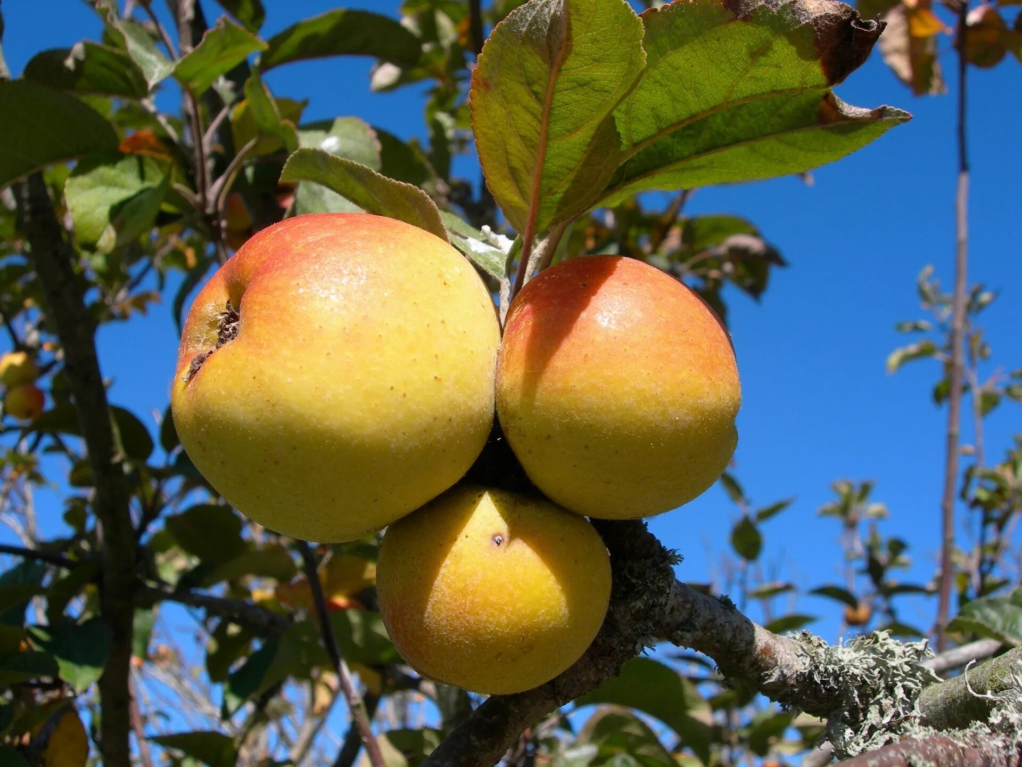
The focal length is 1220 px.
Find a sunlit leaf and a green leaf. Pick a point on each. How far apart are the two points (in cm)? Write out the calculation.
Sunlit leaf: pixel (364, 188), depth ≈ 30.1 cm
Green leaf: pixel (753, 144), depth ≈ 29.1 cm
Offset in the image plane ≈ 9.4 cm
Depth offset = 30.1 - 29.1 = 1.0 cm
Distance = √(offset in the image plane² + depth offset²) = √(9.4² + 1.0²) = 9.5 cm
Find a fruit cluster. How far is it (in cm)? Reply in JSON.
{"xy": [409, 414], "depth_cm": 24.8}
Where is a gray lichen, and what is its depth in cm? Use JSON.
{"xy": [871, 688], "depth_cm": 30.5}
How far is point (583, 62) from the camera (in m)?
0.258
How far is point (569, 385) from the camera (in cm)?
25.4
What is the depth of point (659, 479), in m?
0.259
